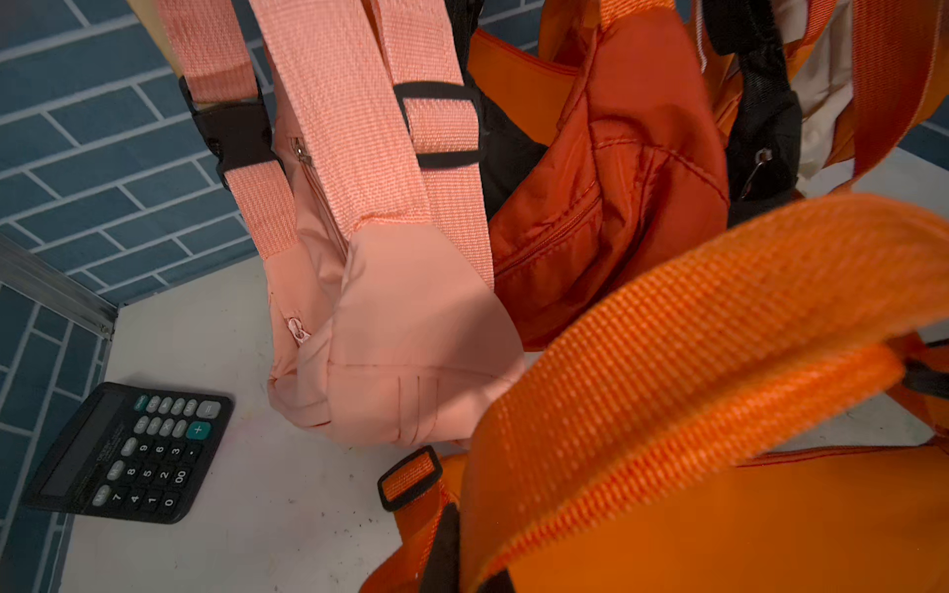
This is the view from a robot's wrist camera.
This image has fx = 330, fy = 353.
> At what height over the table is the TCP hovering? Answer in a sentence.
The fingertips are 0.221 m off the table.
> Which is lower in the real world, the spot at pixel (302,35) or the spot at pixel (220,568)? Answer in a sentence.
Of the spot at pixel (302,35) and the spot at pixel (220,568), the spot at pixel (220,568) is lower.
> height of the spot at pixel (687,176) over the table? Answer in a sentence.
The spot at pixel (687,176) is 0.219 m above the table.
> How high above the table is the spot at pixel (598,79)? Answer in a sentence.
The spot at pixel (598,79) is 0.252 m above the table.
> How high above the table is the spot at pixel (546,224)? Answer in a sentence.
Measured up from the table, the spot at pixel (546,224) is at 0.200 m.
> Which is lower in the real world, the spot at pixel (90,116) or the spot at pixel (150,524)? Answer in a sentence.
Of the spot at pixel (90,116) and the spot at pixel (150,524), the spot at pixel (150,524) is lower.
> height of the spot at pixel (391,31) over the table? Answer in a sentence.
Relative to the table, the height of the spot at pixel (391,31) is 0.283 m.
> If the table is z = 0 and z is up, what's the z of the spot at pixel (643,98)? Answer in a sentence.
Measured up from the table, the spot at pixel (643,98) is at 0.246 m.
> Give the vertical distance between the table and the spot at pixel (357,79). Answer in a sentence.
Relative to the table, the height of the spot at pixel (357,79) is 0.276 m.
